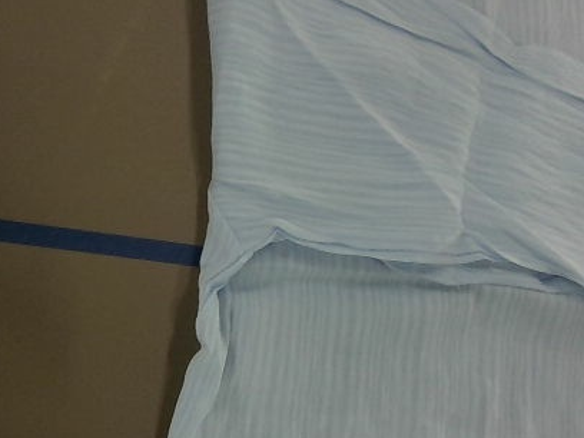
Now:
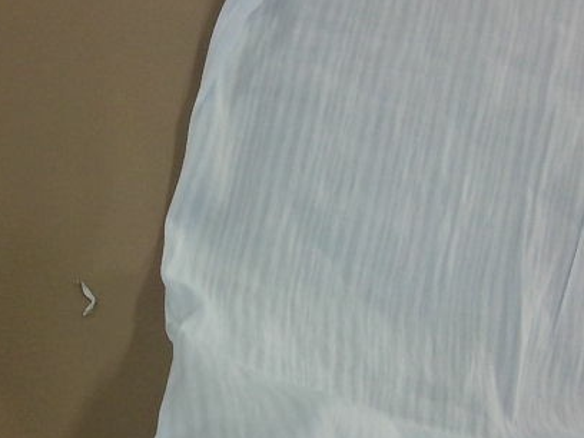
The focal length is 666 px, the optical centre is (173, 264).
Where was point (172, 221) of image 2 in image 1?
out of view
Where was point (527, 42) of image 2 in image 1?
[460, 399]
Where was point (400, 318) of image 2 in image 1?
out of view
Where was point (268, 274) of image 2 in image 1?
out of view
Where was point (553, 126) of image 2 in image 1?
out of view
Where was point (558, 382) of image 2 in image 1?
out of view
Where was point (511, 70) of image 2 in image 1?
[450, 430]
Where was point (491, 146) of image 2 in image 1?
out of view
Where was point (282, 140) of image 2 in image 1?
out of view
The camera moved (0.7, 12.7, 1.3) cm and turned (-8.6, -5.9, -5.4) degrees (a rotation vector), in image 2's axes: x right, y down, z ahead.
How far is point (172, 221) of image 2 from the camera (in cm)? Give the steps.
Same point in image 1: out of view, so can't triangulate
Depth by eye: about 26.8 cm
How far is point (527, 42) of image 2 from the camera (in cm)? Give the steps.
Same point in image 1: (460, 399)
Lens distortion: small
Corrected for the turn = (460, 399) rotated by (8.6, 5.9, 5.4) degrees = (528, 332)
Parallax in y = 332 - 42 = 290 px
Pixels from centre = 332 - 264 = 68 px
Depth = (focal length * move down - pixels from centre * move ahead) / parallax = (666 * 12.7 - 68 * 1.3) / 290 = (8458.2 - 88.4) / 290 = 8369.8 / 290 = 28.9 cm
